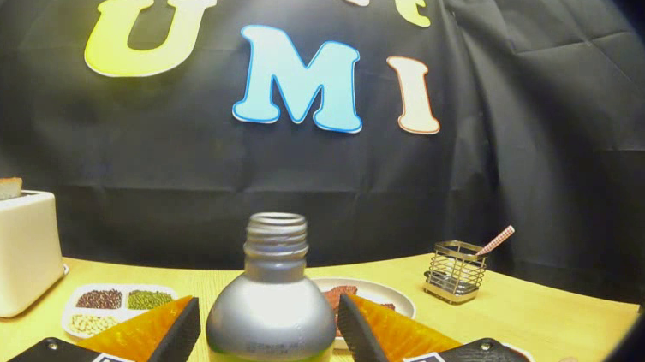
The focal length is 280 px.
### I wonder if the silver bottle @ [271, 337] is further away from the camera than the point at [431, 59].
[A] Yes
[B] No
[B]

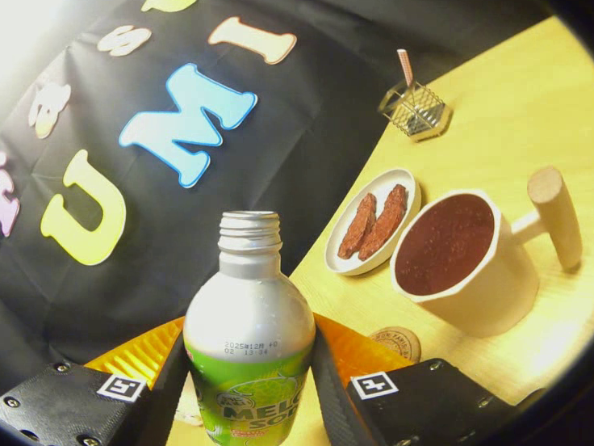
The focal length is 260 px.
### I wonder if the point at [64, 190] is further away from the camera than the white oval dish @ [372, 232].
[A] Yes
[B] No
[A]

